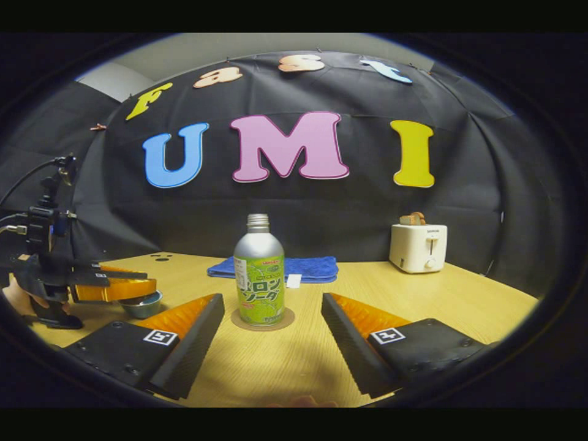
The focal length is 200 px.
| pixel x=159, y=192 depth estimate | 61.4 centimetres |
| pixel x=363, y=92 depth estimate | 50.8 centimetres |
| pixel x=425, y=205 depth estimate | 54.5 centimetres |
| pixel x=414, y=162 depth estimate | 52.4 centimetres |
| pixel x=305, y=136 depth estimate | 55.7 centimetres |
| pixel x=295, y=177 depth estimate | 58.7 centimetres |
